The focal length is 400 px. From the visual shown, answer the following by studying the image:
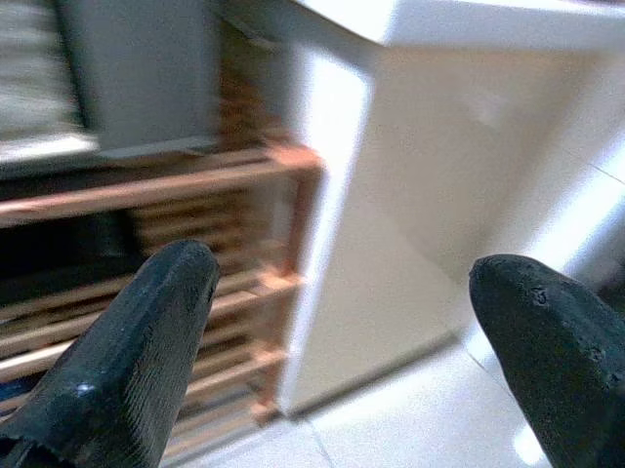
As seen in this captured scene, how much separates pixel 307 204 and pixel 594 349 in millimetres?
390

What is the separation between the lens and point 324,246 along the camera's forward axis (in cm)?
45.9

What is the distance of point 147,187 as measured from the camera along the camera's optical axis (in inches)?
12.43

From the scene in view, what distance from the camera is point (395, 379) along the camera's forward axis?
35.20 inches

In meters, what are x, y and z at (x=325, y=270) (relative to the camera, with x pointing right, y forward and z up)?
(0.016, 0.493, -0.051)

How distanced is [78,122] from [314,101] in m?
0.212

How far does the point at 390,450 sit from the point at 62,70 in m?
0.836

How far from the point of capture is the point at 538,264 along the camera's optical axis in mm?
84

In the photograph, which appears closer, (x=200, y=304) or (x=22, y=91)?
(x=200, y=304)

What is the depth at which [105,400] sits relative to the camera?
0.055m

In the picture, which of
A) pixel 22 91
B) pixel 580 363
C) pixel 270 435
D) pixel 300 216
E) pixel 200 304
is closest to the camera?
pixel 580 363

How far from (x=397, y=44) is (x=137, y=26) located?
0.179 metres

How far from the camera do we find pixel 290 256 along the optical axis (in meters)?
0.520

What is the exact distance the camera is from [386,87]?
32.8 centimetres

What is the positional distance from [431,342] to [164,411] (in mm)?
853

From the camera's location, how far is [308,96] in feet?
1.325

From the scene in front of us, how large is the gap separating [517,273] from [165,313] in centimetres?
7.0

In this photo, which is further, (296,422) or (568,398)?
(296,422)

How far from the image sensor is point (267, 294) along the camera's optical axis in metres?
0.532

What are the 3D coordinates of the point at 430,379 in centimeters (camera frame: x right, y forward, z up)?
(26.7, 89.9, -34.3)

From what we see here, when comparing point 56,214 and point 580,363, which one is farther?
point 56,214

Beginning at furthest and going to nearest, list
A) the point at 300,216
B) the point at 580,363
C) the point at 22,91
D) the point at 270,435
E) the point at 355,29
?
the point at 270,435
the point at 300,216
the point at 355,29
the point at 22,91
the point at 580,363

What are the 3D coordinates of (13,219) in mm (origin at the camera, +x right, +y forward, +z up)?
(-221, 291, 7)
